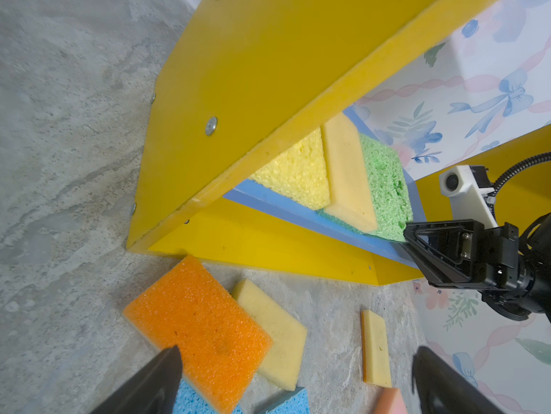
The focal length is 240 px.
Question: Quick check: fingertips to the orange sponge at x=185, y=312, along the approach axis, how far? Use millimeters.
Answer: about 94 millimeters

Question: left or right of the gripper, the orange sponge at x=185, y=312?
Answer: left

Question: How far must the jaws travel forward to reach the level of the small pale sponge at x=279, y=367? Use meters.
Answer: about 0.114 meters

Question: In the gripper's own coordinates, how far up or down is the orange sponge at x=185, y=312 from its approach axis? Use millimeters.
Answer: down by 71 millimeters

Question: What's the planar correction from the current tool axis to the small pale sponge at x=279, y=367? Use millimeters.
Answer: left by 17 millimeters, down by 172 millimeters

